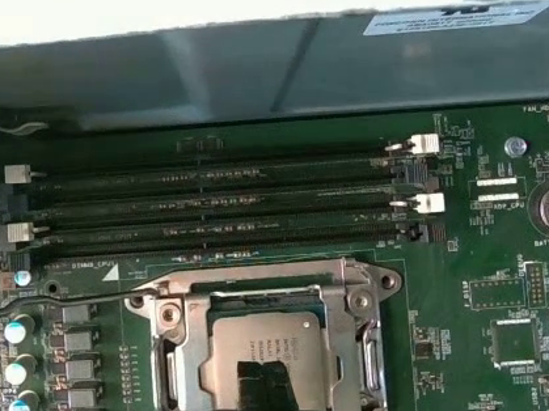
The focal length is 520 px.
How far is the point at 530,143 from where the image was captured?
0.204 meters

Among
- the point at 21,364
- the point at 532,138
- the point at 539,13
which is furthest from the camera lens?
the point at 532,138

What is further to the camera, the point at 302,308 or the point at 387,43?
the point at 302,308

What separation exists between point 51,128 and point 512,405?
0.654 feet

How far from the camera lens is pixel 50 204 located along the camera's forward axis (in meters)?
0.187

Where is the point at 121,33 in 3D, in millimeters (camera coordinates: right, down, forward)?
(-15, -17, 47)

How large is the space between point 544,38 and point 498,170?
0.097 m

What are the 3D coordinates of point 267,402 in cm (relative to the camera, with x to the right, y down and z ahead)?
(-0.2, 4.7, 12.7)

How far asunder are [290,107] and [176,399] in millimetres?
113

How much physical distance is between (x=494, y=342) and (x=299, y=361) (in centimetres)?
7.4

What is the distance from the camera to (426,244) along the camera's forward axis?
0.202 meters

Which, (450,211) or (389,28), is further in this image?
(450,211)

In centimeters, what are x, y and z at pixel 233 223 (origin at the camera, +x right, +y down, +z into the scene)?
(-1.6, 0.6, 19.4)

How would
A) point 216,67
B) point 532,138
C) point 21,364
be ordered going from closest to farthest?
1. point 216,67
2. point 21,364
3. point 532,138

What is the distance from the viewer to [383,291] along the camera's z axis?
0.200 metres

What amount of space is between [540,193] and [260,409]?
0.450 ft

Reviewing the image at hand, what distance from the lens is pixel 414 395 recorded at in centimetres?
20.3

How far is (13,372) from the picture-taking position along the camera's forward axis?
0.601 ft

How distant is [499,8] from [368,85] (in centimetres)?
6.6

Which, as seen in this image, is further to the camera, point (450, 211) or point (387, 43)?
point (450, 211)

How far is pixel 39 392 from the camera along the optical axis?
19.2 cm

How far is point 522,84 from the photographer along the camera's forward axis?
0.172 meters

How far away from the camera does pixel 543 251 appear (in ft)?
0.674
